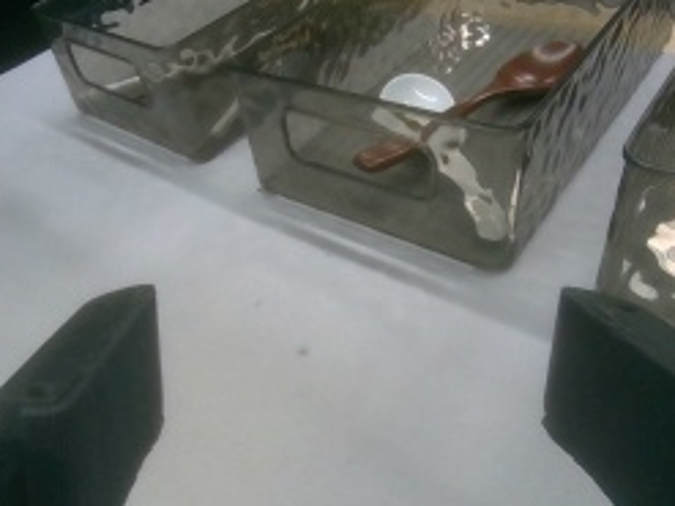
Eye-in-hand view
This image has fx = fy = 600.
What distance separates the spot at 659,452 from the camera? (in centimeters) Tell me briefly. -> From where the picture was taken, the spot at 659,452 is about 7.3 cm away.
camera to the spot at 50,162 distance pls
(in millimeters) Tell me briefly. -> In camera coordinates, the spot at 50,162 has a depth of 398 mm.
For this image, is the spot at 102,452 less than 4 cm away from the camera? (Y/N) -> N
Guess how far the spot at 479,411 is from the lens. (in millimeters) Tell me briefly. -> The depth of the spot at 479,411 is 226 mm.
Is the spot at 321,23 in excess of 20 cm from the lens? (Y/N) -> Y
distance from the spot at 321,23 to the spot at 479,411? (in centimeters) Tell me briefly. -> The distance from the spot at 321,23 to the spot at 479,411 is 23.4 cm.
